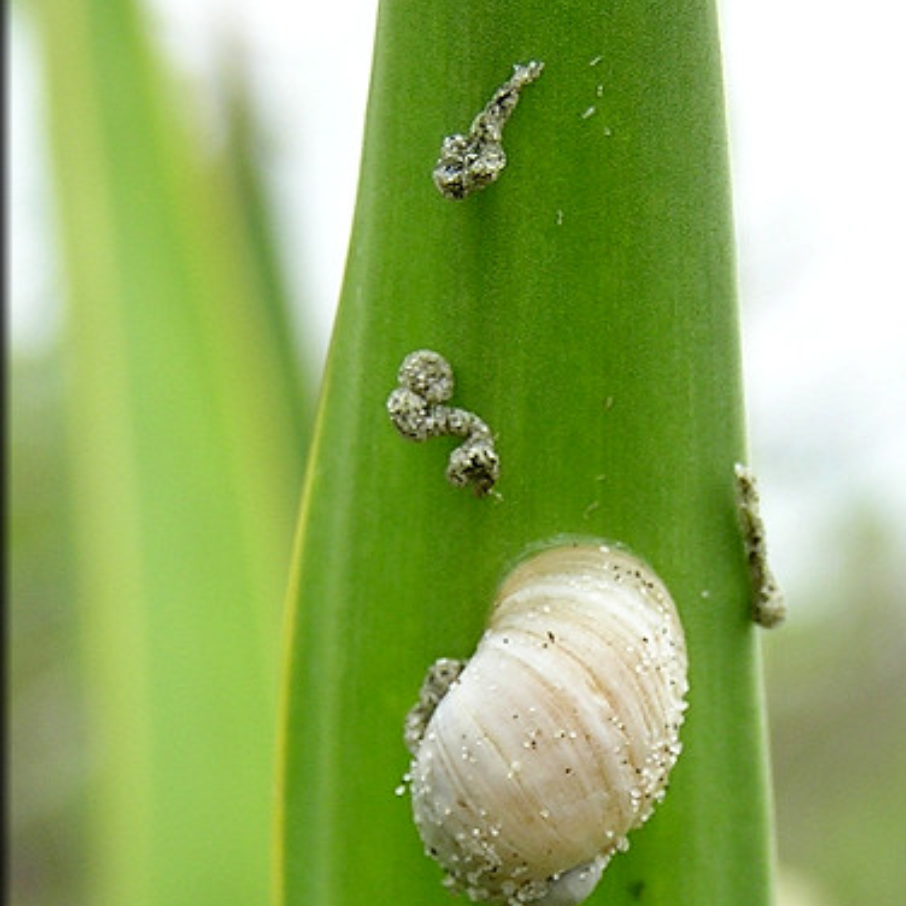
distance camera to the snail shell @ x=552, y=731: 10 cm
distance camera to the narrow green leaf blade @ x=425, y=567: 10 cm
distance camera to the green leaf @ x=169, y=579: 16 cm
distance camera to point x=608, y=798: 10 cm
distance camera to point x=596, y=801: 10 cm
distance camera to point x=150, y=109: 16 cm
